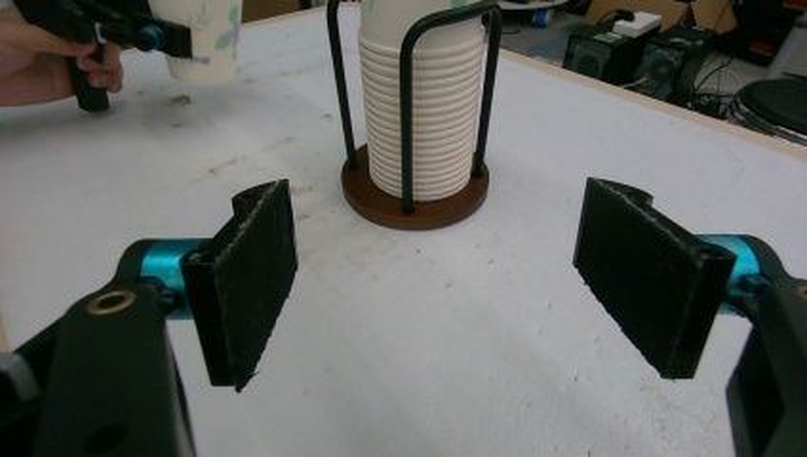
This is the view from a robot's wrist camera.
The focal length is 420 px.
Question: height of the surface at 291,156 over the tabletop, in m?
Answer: approx. 0.000 m

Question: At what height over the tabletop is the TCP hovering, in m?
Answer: approx. 0.102 m

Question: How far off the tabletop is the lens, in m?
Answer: approx. 0.183 m

